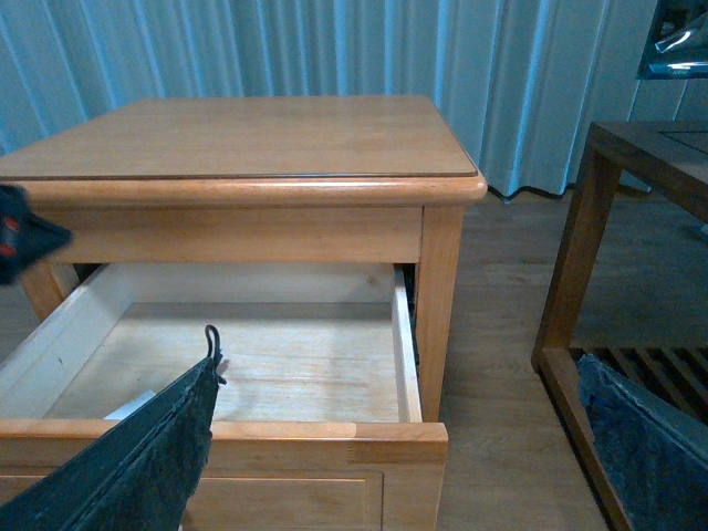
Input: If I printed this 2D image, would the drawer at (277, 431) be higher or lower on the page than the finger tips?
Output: lower
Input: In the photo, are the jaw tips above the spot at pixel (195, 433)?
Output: yes
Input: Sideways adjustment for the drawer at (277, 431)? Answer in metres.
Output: left by 0.054 m
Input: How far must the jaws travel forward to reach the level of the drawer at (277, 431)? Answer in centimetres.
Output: 10.1 cm
